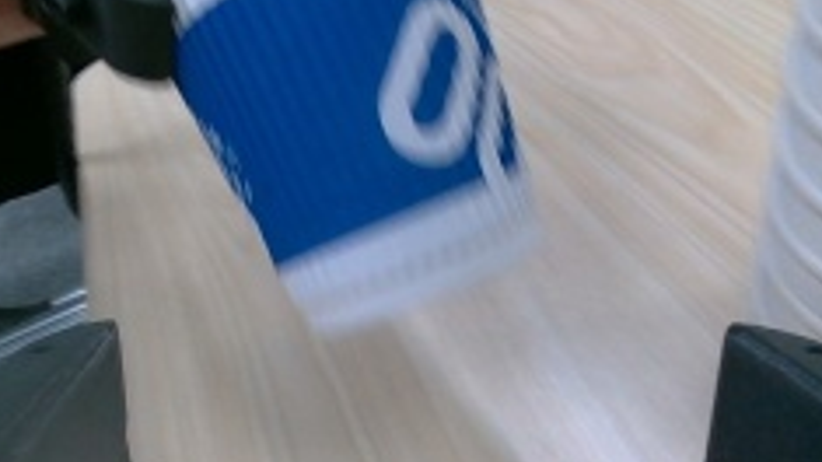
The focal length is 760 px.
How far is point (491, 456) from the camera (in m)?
0.214
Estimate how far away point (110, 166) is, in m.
0.386
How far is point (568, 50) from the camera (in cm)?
34.4
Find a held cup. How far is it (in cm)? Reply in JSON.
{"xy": [351, 89], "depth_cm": 14.4}
